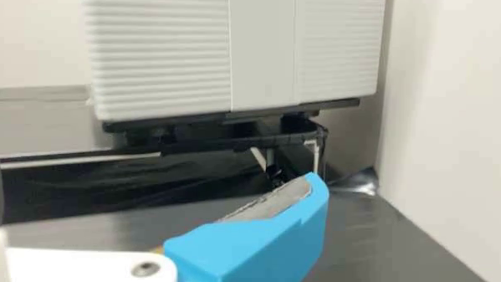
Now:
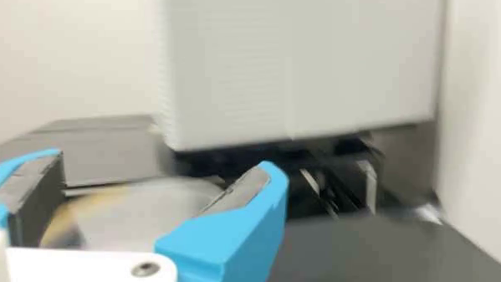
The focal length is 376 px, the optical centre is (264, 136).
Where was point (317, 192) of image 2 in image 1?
[264, 168]
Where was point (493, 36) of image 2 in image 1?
[435, 14]
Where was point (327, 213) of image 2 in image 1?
hidden
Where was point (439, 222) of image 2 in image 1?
[376, 196]
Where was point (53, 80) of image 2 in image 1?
out of view
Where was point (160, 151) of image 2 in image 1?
[95, 125]
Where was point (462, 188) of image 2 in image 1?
[399, 163]
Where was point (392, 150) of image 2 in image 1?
[337, 126]
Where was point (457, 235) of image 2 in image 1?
[391, 207]
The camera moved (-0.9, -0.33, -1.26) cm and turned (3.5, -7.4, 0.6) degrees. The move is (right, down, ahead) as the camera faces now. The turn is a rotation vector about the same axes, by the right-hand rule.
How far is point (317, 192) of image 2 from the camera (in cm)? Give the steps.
Match in image 1: (264, 168)
Lens distortion: small
Corrected for the turn = (264, 168) rotated by (-3.5, 7.4, -0.6) degrees = (313, 191)
Parallax in x = 313 - 317 = -4 px, too small to triangulate
Depth ≈ 90.4 cm
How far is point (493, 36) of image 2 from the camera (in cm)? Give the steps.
Match in image 1: (435, 14)
Lens distortion: small
Corrected for the turn = (435, 14) rotated by (-3.5, 7.4, -0.6) degrees = (492, 29)
Parallax in y = 29 - 36 = -7 px, too small to triangulate
Depth ≈ 39.2 cm
